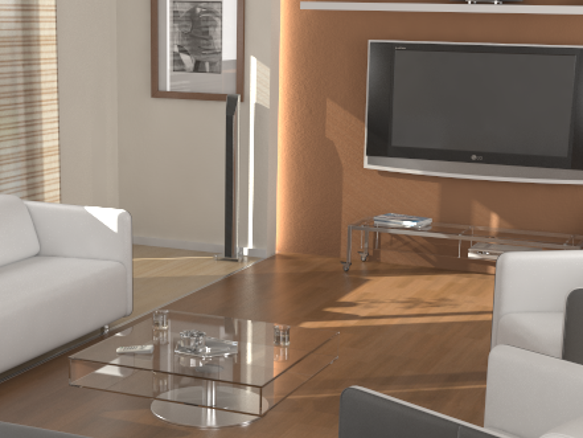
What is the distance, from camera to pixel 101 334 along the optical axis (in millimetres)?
6388

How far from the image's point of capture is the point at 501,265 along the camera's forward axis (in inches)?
217

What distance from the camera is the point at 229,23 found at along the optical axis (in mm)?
8315

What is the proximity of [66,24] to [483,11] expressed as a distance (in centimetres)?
279

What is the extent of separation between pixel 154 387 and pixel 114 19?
4.33 meters

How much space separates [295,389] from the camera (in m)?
4.97

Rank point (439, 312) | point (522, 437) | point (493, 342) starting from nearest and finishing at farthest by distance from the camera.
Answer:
point (522, 437), point (493, 342), point (439, 312)

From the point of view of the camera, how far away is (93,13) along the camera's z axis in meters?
8.36

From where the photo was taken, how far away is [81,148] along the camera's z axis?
27.4ft

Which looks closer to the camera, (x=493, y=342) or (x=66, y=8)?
(x=493, y=342)

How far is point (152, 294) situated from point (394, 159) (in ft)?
6.62

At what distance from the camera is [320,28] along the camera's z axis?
8.34 metres

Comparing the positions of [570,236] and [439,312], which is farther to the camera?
[570,236]

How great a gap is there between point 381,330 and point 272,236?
212 cm

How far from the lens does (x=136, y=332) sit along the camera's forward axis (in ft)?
17.5

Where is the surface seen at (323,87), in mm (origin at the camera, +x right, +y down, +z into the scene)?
(223, -924, 8399)

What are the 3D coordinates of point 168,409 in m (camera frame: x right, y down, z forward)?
(-0.55, 0.85, 5.17)

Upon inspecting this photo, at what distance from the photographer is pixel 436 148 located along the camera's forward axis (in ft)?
26.4

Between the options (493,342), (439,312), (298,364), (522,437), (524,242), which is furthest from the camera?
(524,242)

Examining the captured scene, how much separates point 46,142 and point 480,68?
2936 millimetres

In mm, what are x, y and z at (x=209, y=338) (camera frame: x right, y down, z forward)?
(-370, 536, 5253)

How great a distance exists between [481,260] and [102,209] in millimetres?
2615

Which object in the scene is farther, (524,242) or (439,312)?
(524,242)
